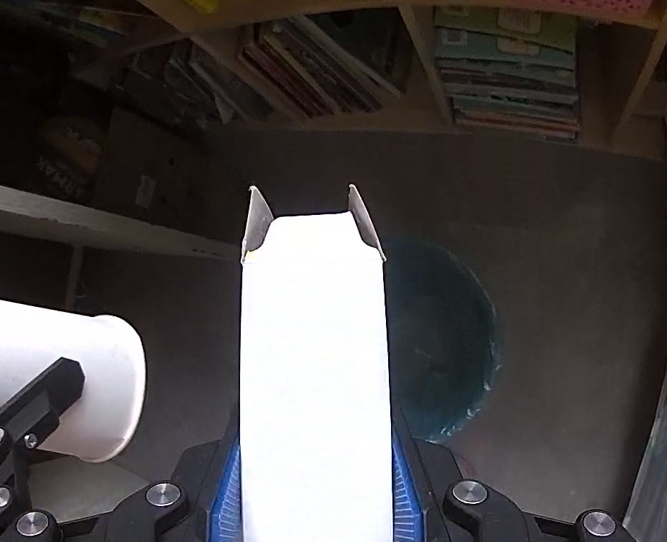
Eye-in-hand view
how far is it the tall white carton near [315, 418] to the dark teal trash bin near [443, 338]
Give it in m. Around 0.554m.
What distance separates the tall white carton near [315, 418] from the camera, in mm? I'd say 96mm.
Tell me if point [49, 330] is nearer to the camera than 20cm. yes
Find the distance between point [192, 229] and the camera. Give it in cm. I'd estimate 91.0cm.
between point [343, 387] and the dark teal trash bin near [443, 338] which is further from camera It would be the dark teal trash bin near [443, 338].
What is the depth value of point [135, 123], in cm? 71.7cm or so.
